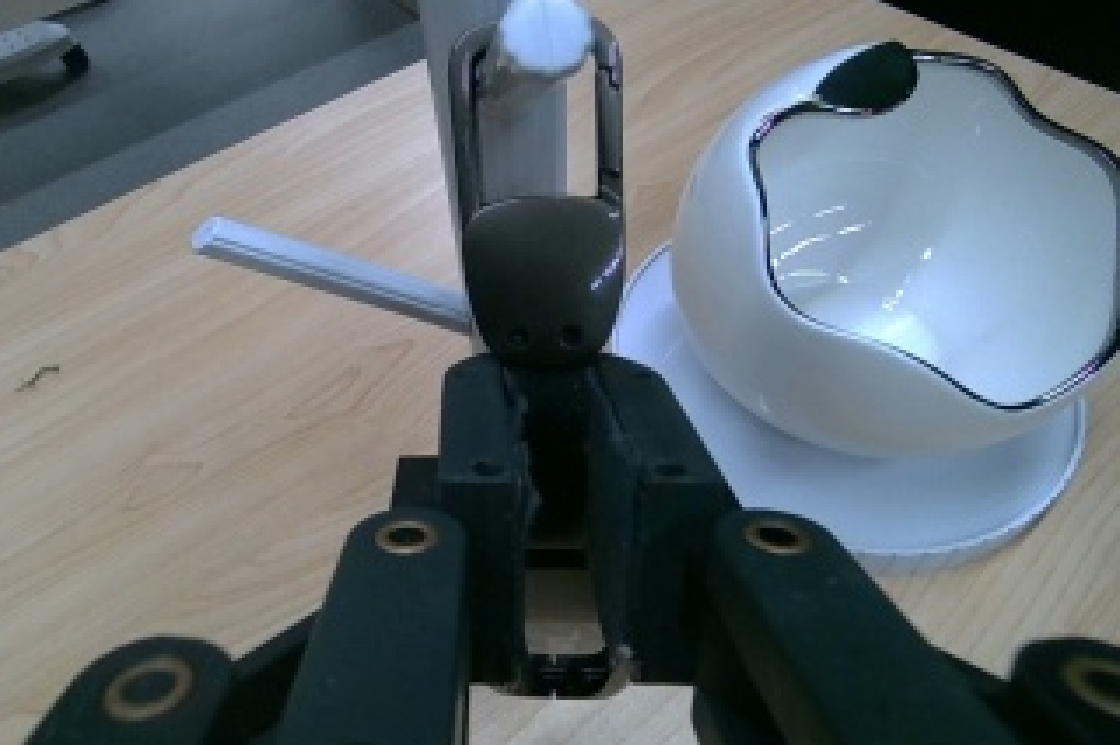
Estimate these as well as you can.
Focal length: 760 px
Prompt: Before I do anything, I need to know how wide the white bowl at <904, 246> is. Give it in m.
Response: That'd be about 0.121 m.

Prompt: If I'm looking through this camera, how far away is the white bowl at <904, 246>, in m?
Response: Around 0.283 m.

